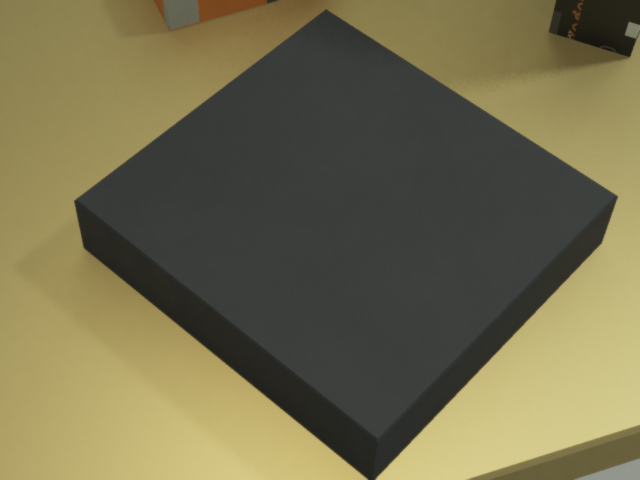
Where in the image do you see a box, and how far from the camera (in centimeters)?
(346, 235), 48.8 centimeters

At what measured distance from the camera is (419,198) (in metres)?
0.500

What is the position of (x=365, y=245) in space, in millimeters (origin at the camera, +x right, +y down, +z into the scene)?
(17, 2, 485)

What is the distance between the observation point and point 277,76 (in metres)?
0.537

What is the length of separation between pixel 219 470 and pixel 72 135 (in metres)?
0.175

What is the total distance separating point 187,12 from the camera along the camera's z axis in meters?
0.592

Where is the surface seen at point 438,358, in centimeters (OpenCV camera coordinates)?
(4.2, 4.2, 45.6)

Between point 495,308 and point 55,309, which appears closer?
point 495,308

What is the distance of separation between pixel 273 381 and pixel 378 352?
0.041m

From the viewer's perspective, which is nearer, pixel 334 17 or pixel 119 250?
pixel 119 250

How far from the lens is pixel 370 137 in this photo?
1.699 ft

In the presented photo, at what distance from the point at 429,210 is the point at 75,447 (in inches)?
6.36

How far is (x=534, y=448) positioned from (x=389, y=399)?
6.5 centimetres

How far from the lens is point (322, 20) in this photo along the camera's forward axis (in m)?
0.557

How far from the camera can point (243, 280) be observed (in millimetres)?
474

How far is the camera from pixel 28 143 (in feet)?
1.816

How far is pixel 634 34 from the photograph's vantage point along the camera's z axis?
22.97 inches

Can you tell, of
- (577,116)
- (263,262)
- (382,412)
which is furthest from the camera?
(577,116)
